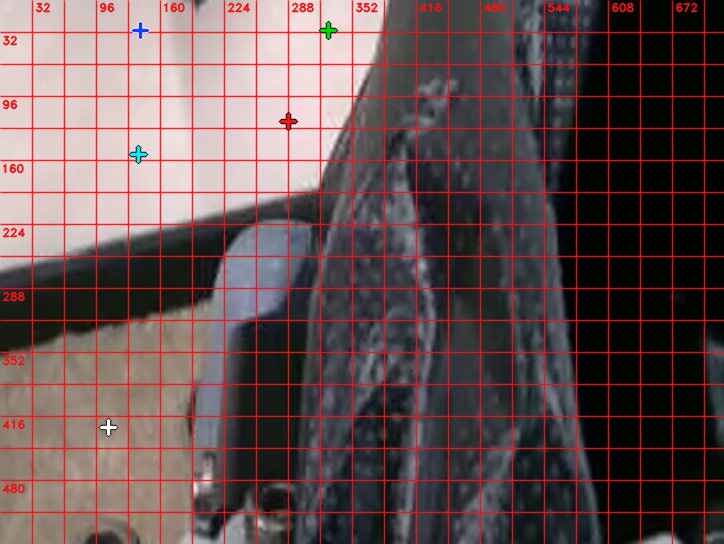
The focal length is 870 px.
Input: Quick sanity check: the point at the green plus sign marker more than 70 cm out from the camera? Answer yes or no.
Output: No.
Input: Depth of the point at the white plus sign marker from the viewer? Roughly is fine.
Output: Approx. 52 cm.
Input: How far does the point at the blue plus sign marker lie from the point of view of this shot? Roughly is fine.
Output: Approx. 47 cm.
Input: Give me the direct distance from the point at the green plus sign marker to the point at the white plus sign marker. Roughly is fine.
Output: Approx. 22 cm.
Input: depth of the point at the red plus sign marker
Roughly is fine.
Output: Approx. 54 cm.
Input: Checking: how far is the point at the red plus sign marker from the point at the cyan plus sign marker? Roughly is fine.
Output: Approx. 9 cm.
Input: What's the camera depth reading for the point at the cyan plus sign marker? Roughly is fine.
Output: Approx. 51 cm.
